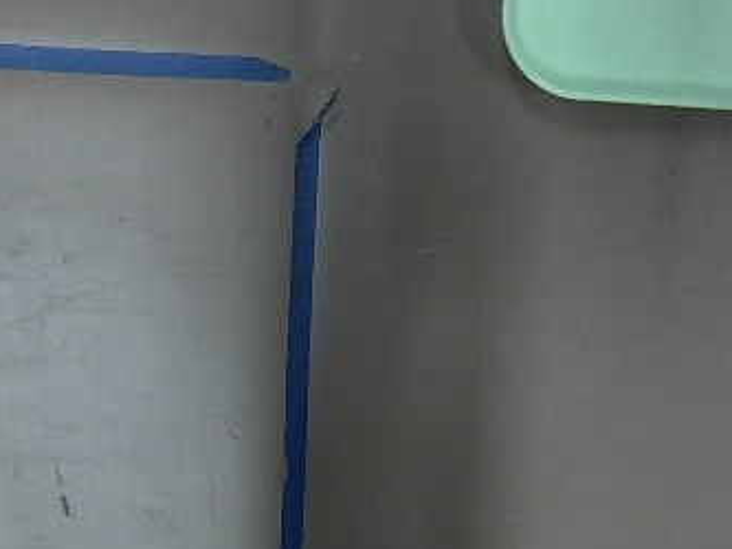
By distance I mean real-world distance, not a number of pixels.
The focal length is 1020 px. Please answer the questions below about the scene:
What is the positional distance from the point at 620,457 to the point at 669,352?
0.175 feet

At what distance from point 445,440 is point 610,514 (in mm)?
87

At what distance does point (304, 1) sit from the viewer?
429 mm

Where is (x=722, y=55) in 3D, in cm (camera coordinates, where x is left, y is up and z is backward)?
(-15.3, 9.4, -44.5)

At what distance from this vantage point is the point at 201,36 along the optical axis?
1.400 feet

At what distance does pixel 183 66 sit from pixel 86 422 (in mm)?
159

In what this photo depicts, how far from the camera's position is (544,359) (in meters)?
0.46

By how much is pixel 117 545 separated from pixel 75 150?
0.578ft

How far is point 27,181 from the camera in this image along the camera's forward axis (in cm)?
42.7

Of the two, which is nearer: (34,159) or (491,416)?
(34,159)

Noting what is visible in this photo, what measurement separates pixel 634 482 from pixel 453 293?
0.408 ft

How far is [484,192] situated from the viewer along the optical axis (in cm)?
44.7

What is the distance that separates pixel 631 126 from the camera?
0.45 m

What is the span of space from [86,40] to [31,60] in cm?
2.4

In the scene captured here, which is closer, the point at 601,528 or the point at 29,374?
the point at 29,374

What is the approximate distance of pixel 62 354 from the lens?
43.9 cm

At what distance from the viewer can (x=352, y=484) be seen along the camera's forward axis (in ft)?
1.51

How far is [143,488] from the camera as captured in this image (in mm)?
450

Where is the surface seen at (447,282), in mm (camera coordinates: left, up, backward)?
(-36, -4, -451)

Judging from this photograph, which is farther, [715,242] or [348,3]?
[715,242]

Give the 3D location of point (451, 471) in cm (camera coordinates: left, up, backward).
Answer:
(-3.9, -9.0, -46.3)
